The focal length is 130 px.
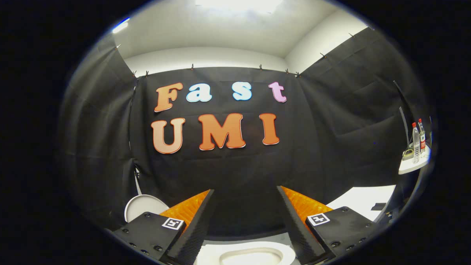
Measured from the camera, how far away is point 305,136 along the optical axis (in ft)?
4.02

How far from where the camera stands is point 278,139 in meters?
1.18

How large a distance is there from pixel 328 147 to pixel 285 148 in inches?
20.40

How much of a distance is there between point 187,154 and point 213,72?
1024mm

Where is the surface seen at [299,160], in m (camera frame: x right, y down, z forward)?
(0.638, 0.314, 1.144)

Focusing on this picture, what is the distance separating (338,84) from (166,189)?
2.15 metres

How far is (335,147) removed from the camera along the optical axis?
1.05 meters

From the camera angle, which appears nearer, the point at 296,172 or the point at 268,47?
the point at 296,172

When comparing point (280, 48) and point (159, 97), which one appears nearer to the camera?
point (159, 97)

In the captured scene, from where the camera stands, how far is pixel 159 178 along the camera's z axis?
97.4 centimetres

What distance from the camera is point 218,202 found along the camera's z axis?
3.165 feet

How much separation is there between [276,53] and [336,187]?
271.4 cm

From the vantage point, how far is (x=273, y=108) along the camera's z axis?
4.156 ft

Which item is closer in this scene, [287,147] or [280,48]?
[287,147]

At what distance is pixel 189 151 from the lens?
1.03 metres

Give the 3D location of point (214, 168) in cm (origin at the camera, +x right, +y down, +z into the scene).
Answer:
(-17.6, 34.5, 102.6)

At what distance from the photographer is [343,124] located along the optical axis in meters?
0.97

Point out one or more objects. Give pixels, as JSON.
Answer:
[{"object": "small white shelf", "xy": [412, 167]}, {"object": "white toilet", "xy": [246, 260]}]
